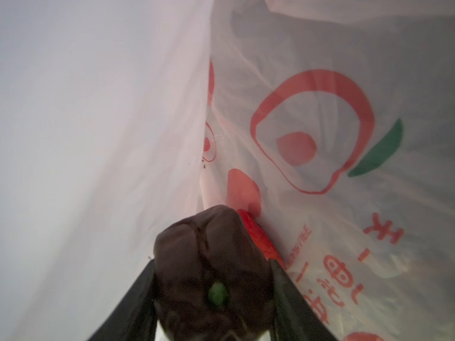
[request] How far left/right must the TCP travel to sit in line with the dark fruit seen at <202, 247> (centimeters)? Number only. Count left as positive.
[reply] 0.4
